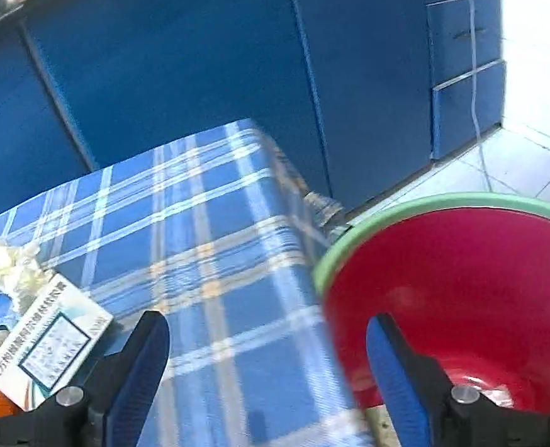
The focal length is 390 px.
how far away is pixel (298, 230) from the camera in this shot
28.5 cm
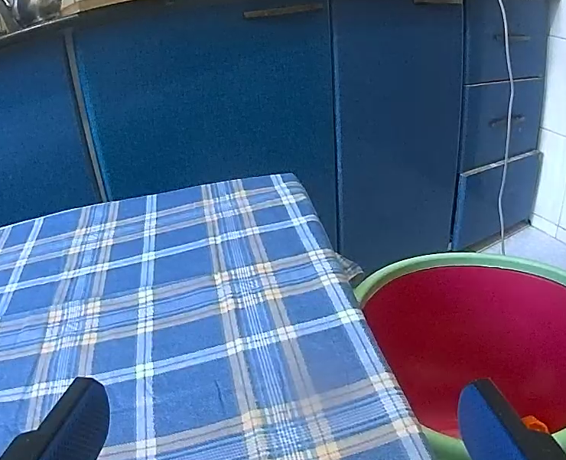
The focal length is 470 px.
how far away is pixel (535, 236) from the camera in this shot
139.7 cm
